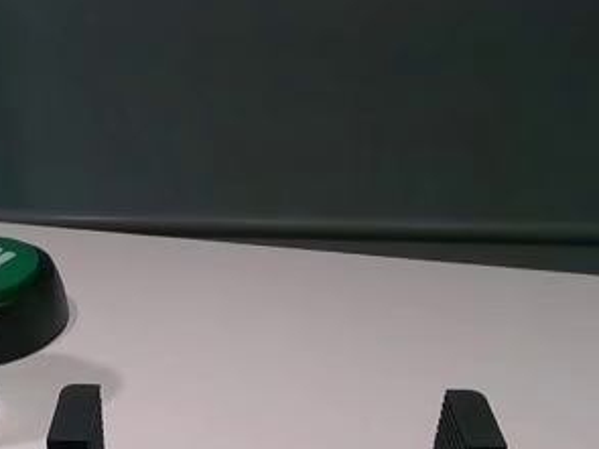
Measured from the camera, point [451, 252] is 86.2 centimetres away.
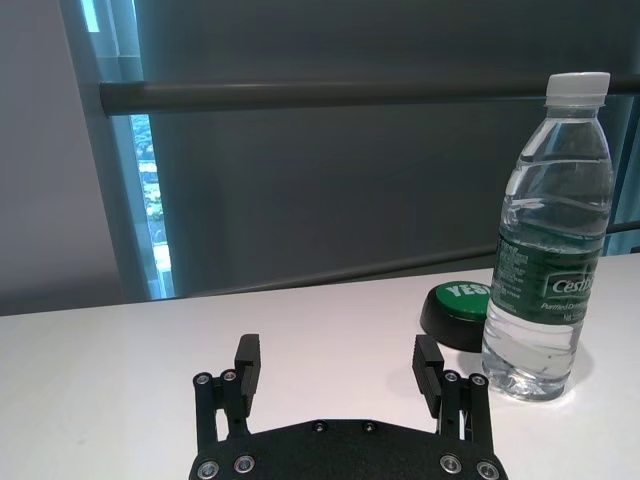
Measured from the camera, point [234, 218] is 84.9 centimetres away.
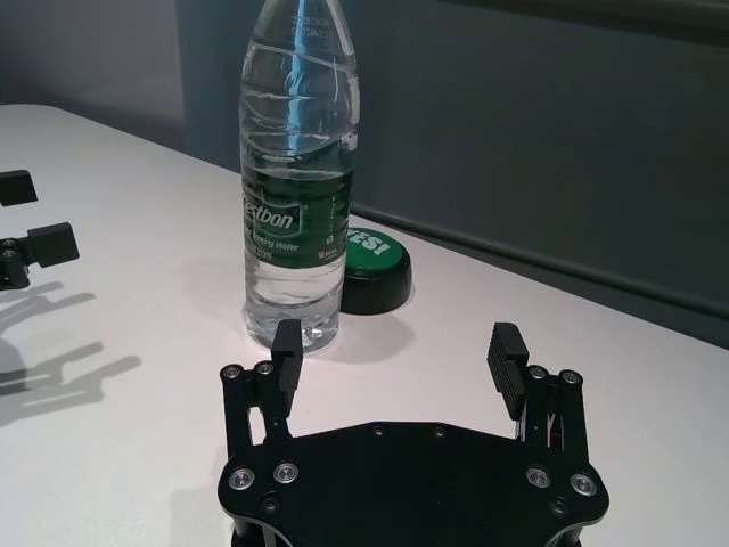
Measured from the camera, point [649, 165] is 60.9 centimetres away.
